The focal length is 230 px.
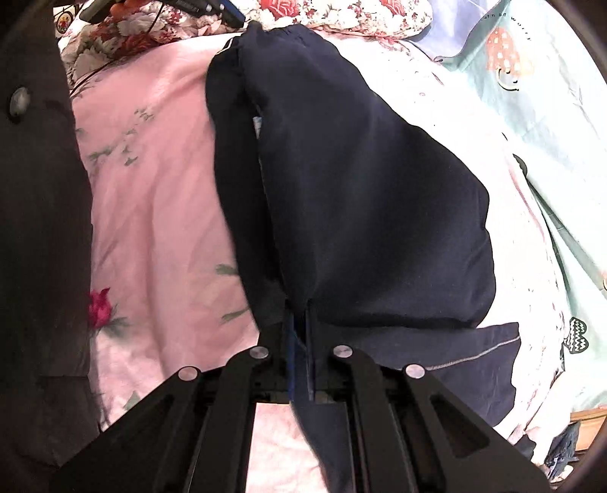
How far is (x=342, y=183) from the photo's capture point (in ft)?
0.592

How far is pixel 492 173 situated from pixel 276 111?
464 mm

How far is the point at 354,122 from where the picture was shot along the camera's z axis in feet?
0.644

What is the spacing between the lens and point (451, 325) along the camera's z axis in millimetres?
201

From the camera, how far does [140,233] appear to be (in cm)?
16.2

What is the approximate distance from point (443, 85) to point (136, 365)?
2.391 ft

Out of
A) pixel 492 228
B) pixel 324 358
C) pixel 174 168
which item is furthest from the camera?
pixel 492 228

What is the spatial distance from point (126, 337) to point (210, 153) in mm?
180

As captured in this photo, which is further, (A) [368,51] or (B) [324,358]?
(A) [368,51]

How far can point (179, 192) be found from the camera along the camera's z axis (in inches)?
7.23

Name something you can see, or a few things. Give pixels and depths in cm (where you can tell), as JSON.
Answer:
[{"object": "pale green printed sheet", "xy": [550, 113]}, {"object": "pink sheet", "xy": [160, 211], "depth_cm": 17.2}, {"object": "pants", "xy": [340, 196], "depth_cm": 17.8}, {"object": "grey-stitched hem", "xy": [473, 352]}]

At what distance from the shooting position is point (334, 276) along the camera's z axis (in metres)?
0.166

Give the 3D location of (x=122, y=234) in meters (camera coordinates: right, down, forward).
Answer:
(-0.151, -0.011, 0.156)

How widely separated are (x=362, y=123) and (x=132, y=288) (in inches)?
9.87

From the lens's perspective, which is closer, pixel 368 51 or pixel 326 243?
pixel 326 243

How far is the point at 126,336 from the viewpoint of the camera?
0.438 feet

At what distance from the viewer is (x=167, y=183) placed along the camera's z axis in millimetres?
182

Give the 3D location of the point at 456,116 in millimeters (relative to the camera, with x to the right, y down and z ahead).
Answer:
(347, -290, 373)
